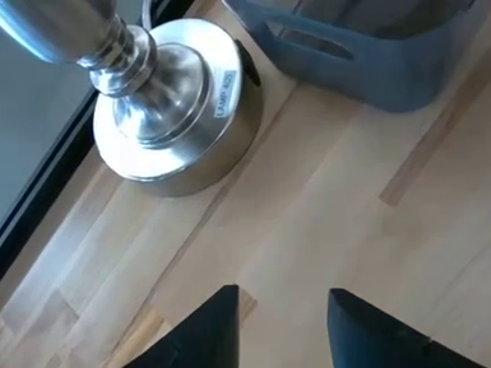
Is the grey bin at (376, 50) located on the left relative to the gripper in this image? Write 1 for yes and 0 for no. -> 0
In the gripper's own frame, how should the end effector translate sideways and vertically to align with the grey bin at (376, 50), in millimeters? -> 53 mm to the right / 71 mm up
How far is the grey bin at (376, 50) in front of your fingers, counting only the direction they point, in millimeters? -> 122 mm
